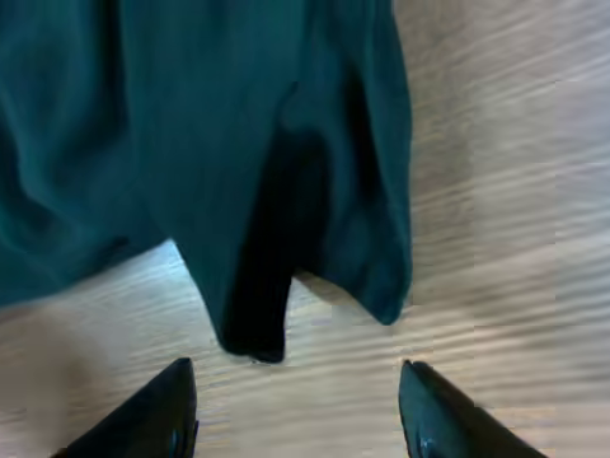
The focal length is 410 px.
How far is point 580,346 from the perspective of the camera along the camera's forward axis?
0.389 ft

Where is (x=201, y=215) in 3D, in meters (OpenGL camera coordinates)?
(-0.037, 0.005, -0.147)

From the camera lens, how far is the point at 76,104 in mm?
151

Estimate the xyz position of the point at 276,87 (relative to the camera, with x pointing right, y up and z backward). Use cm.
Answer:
(-0.9, 4.2, -12.3)

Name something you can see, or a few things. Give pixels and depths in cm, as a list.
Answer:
- shirt (261,305): 15.1 cm

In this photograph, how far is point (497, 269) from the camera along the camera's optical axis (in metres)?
0.122

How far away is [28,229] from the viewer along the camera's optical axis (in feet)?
0.589

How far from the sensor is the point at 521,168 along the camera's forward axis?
0.368 ft

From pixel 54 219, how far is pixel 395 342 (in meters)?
0.147

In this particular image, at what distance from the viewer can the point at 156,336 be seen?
0.188m

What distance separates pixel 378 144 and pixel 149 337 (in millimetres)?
140

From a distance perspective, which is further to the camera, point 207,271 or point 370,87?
point 207,271

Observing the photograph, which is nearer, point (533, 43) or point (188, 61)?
point (533, 43)

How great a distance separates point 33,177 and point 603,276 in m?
0.200

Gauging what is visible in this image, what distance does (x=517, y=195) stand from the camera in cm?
11.4

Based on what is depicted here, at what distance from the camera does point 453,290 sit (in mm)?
129

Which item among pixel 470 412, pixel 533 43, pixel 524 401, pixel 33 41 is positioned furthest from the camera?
pixel 33 41

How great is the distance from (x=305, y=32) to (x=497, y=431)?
0.343ft
